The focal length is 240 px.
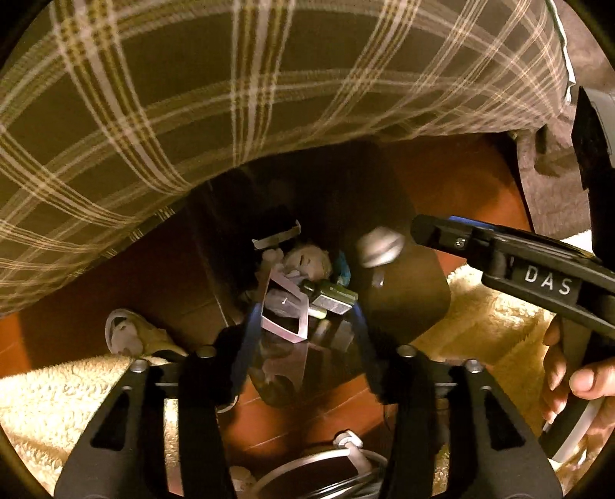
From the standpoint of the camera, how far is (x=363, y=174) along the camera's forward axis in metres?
0.21

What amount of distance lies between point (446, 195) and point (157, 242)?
612mm

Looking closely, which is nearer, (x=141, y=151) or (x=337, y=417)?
(x=141, y=151)

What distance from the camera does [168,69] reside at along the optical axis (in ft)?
0.12

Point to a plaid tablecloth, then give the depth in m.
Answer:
(231, 96), 0.059 m

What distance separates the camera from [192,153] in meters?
0.08

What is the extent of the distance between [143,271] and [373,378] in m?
0.37

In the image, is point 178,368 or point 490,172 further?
point 490,172

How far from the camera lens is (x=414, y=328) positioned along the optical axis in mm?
189

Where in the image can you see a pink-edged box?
[285,323]

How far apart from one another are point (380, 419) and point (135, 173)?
51.2 cm

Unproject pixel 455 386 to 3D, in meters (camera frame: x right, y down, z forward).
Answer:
(0.052, 0.049, 0.061)

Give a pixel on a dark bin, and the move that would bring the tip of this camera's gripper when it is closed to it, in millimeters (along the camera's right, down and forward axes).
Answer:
(408,292), offset (89, 5, 66)

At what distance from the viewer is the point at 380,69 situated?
6.7 cm

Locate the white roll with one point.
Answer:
[379,246]

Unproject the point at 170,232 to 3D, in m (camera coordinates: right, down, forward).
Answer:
(-0.217, -0.024, 0.328)

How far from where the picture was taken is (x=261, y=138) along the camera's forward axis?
0.10 m

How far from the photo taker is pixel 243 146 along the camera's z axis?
9.9 cm

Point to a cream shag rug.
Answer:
(492, 319)

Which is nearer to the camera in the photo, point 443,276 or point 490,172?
point 443,276

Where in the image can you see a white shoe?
(123, 338)

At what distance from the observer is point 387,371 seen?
73 millimetres

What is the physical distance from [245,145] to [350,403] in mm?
430
